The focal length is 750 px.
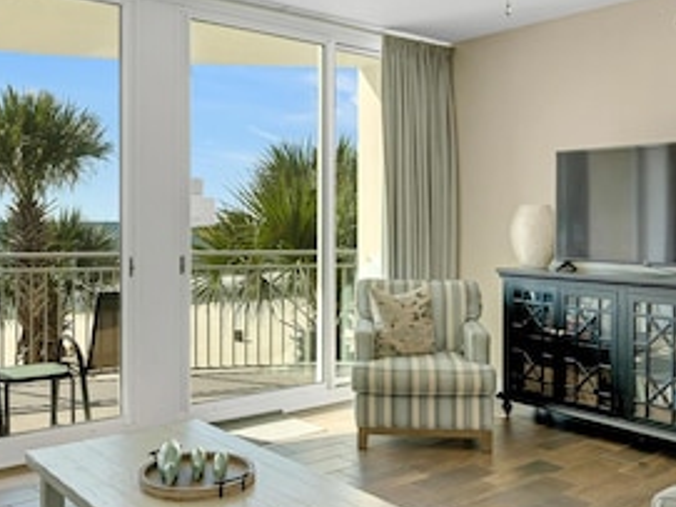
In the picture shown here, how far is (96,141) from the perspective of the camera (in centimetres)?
417

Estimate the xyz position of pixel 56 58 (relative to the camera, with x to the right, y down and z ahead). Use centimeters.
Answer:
(-165, -114, 429)

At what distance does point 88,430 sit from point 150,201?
1297mm

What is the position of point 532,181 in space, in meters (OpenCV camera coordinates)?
(1.32, -0.50, 5.14)

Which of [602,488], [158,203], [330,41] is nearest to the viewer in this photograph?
[602,488]

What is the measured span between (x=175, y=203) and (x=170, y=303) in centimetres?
57

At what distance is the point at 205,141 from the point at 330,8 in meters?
1.15

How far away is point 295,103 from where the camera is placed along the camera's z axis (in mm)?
5149

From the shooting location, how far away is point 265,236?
5229mm

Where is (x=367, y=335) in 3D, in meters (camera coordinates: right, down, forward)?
(0.16, 0.46, 4.22)

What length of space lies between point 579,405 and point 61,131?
3.37m

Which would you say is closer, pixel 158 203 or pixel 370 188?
pixel 158 203

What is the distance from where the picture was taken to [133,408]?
4181 mm

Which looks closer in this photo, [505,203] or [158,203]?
[158,203]

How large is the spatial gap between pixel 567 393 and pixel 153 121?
2.87m

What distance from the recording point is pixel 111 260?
4246 millimetres

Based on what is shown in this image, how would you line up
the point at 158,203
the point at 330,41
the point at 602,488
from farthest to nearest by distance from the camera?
the point at 330,41 > the point at 158,203 > the point at 602,488

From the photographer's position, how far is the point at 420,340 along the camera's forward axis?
14.5 ft

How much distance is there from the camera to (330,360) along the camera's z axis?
518 centimetres

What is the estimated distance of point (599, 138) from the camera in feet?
15.5

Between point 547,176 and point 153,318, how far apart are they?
8.94 ft

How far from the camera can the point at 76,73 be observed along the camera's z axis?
425cm
